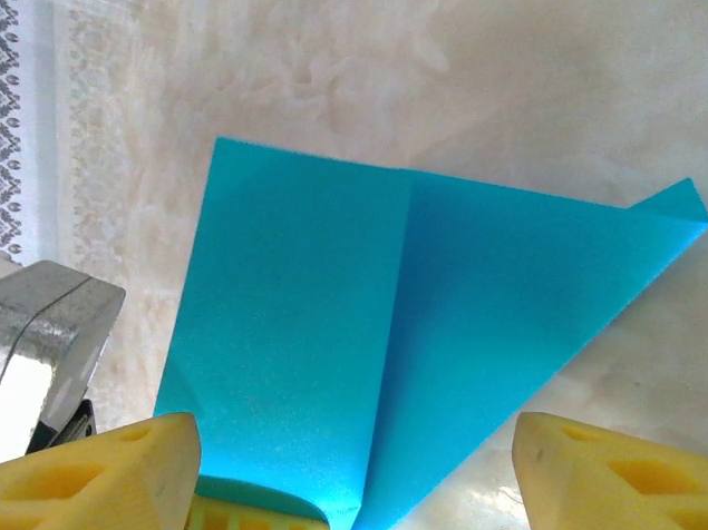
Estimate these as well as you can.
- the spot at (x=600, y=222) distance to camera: 9.7 centimetres
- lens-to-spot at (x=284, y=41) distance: 19.8 centimetres
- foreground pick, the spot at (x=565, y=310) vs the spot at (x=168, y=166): the spot at (x=565, y=310)
